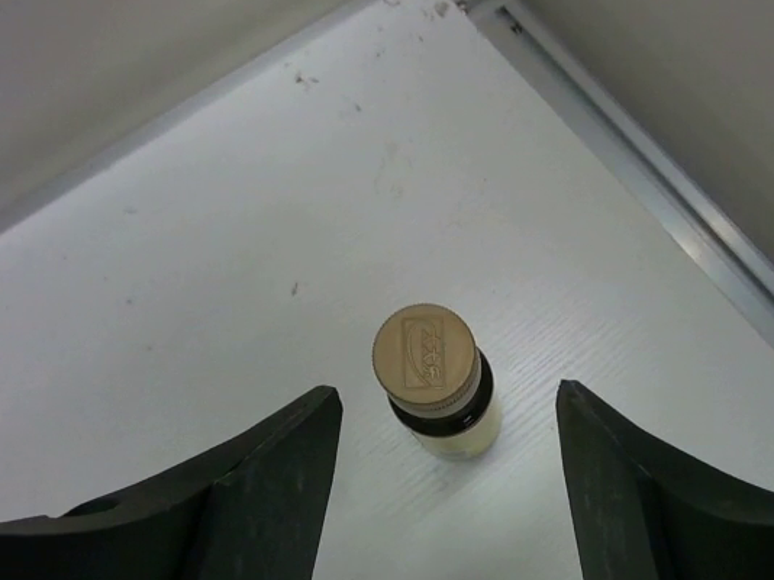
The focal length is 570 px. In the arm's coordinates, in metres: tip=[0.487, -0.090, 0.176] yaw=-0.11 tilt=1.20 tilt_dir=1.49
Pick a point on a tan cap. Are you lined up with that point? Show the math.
Tan cap: pixel (431, 366)
Spot straight below the gripper: (447, 396)
Offset right in the picture ≈ -0.004 m
Offset up in the picture ≈ 0.008 m
Picture right, in the arm's axes = (cos(yaw), sin(yaw)) = (cos(-0.11), sin(-0.11)) = (0.994, -0.110)
Picture up, in the arm's axes = (-sin(yaw), cos(yaw)) = (0.110, 0.994)
Move = offset right × picture right + offset up × picture up = -0.004 × (0.994, -0.110) + 0.008 × (0.110, 0.994) = (-0.003, 0.008) m
Target = tip + move = (0.487, -0.090) + (-0.003, 0.008) = (0.484, -0.082) m
Length of the move = √((-0.003)² + 0.008²) = 0.009 m
Lined up (within 0.02 m)? 0.009 < 0.02, so yes
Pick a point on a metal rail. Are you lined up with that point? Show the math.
Metal rail: pixel (696, 216)
Spot straight below the gripper: (447, 396)
Offset right in the picture ≈ 0.131 m
Offset up in the picture ≈ 0.138 m
Picture right, in the arm's axes = (cos(yaw), sin(yaw)) = (cos(-0.11), sin(-0.11)) = (0.994, -0.110)
Picture up, in the arm's axes = (-sin(yaw), cos(yaw)) = (0.110, 0.994)
Move = offset right × picture right + offset up × picture up = 0.131 × (0.994, -0.110) + 0.138 × (0.110, 0.994) = (0.145, 0.123) m
Target = tip + move = (0.487, -0.090) + (0.145, 0.123) = (0.632, 0.033) m
Length of the move = √(0.145² + 0.123²) = 0.190 m
Lined up (within 0.02 m)? 0.190 ≥ 0.02, so no
